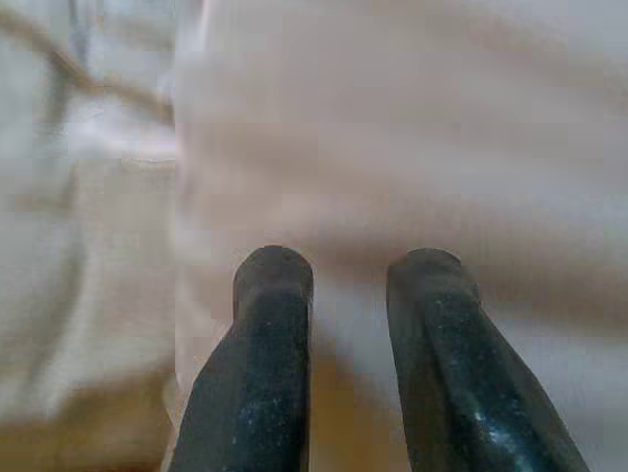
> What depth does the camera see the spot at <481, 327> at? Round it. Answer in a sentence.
The spot at <481, 327> sits 6 cm from the camera.
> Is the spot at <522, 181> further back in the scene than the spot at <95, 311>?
no
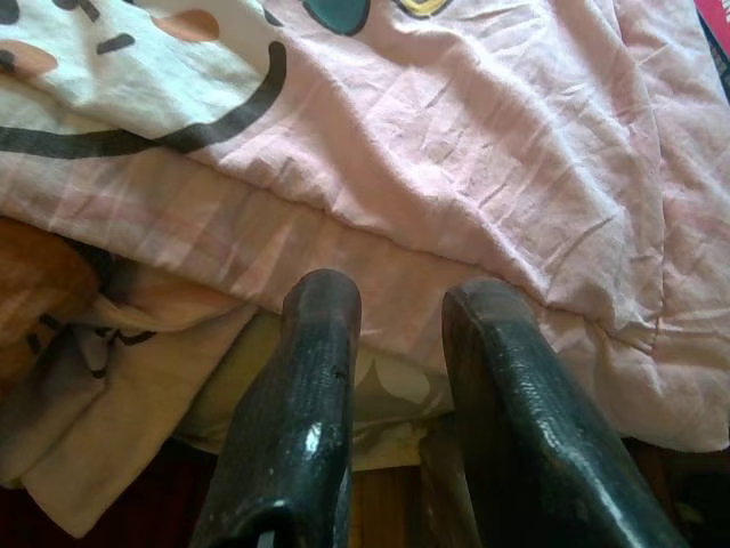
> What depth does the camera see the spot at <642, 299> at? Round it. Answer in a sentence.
The spot at <642, 299> sits 22 cm from the camera.
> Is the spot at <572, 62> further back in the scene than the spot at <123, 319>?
yes
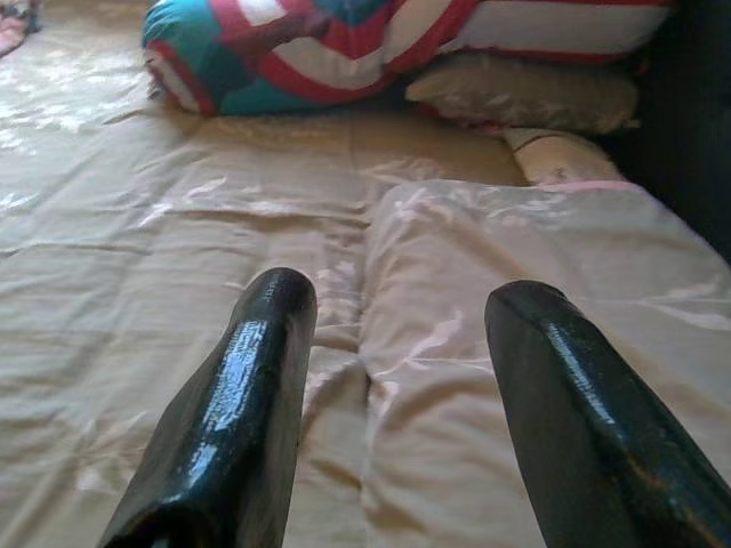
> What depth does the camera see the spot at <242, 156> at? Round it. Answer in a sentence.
The spot at <242, 156> sits 75 cm from the camera.
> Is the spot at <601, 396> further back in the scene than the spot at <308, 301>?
no
